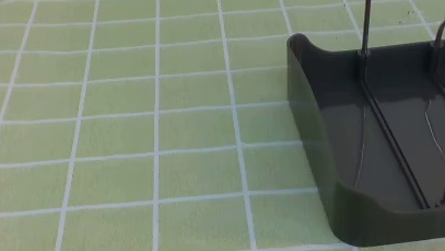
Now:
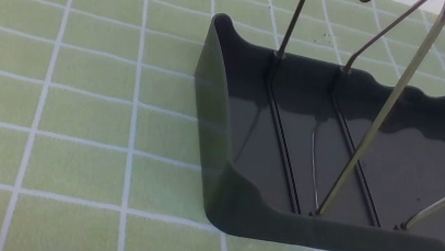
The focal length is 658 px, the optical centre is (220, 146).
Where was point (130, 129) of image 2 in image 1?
[241, 172]
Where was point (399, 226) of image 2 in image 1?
out of view
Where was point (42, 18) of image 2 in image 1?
[137, 93]
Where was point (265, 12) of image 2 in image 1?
[341, 11]
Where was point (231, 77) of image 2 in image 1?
[323, 89]
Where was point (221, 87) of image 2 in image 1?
[312, 106]
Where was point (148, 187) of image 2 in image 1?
[271, 224]
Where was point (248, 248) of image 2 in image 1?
out of view
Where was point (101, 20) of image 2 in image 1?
[188, 77]
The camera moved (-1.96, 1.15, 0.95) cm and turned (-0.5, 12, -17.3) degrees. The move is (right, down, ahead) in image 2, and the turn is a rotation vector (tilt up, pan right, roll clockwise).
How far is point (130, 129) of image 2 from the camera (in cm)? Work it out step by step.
In image 1: (241, 172)
Lens distortion: small
Corrected for the turn = (241, 172) rotated by (0.5, -12, 17.3) degrees = (96, 151)
Shift in x = 96 - 130 = -34 px
Pixels from centre = 96 - 220 = -124 px
Depth = (focal length * move right - pixels from centre * move ahead) / shift = (658 * (-1.96) - (-124) * 0.95) / (-34) = (-1289.68 - (-117.8)) / (-34) = -1171.88 / (-34) = 34.5 cm
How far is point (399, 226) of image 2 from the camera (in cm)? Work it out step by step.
In image 1: out of view, so can't triangulate
Depth ≈ 35.1 cm
